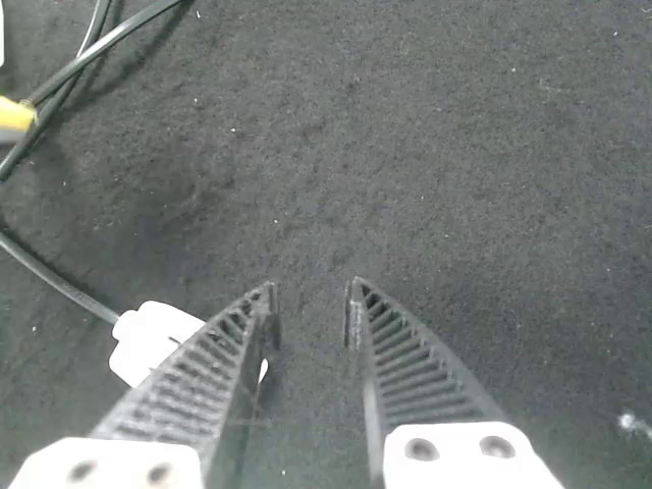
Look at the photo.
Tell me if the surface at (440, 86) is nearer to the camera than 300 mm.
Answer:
yes
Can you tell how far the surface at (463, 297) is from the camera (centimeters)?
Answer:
17.5 cm
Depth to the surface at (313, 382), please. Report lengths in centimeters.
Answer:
17.2 cm
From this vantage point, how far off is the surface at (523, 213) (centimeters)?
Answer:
18.1 cm
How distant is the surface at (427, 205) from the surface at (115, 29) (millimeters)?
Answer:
162 mm
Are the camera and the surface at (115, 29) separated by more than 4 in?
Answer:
yes
